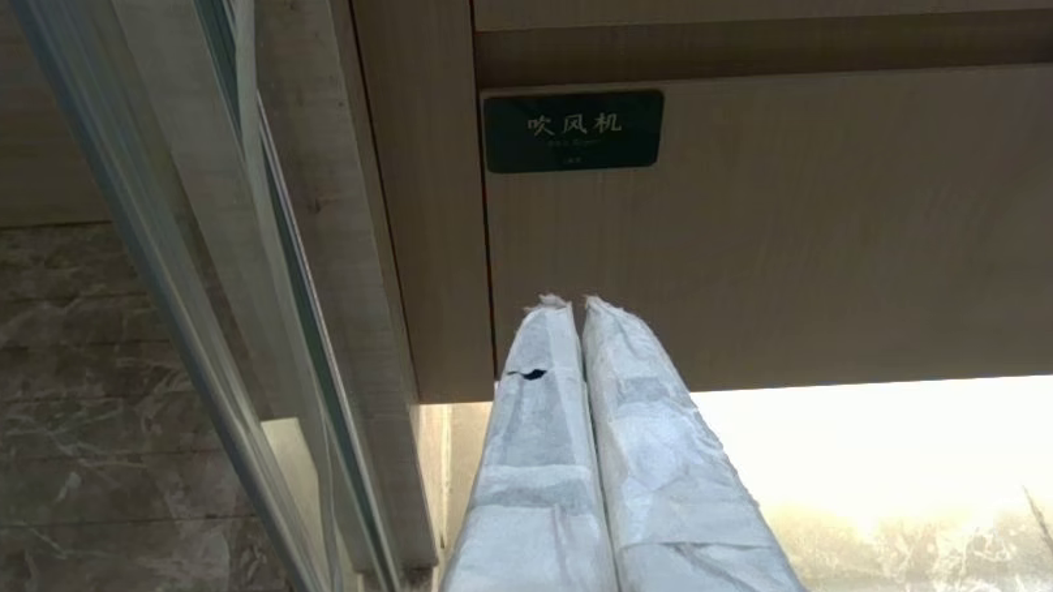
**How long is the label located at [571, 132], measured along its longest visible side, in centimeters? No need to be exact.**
10

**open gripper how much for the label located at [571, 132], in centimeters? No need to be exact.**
5

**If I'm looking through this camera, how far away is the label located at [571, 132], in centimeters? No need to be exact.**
47

